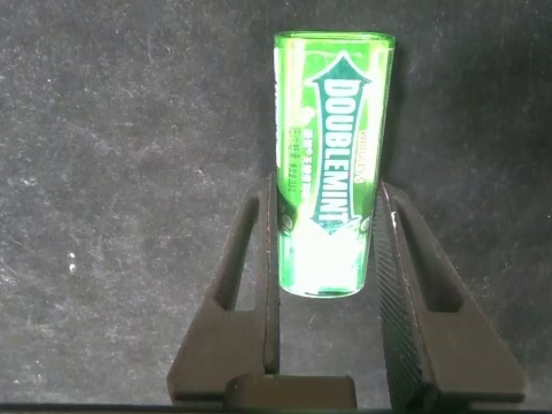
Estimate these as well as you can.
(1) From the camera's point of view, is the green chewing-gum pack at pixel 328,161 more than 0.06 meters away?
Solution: yes
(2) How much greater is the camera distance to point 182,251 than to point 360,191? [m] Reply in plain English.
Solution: 0.032 meters behind.
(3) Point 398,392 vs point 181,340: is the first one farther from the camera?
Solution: no
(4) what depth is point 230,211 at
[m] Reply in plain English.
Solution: Approximately 0.130 meters.
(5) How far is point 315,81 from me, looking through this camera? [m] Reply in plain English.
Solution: Around 0.092 meters.
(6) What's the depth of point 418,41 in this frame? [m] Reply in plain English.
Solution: Estimated at 0.099 meters.
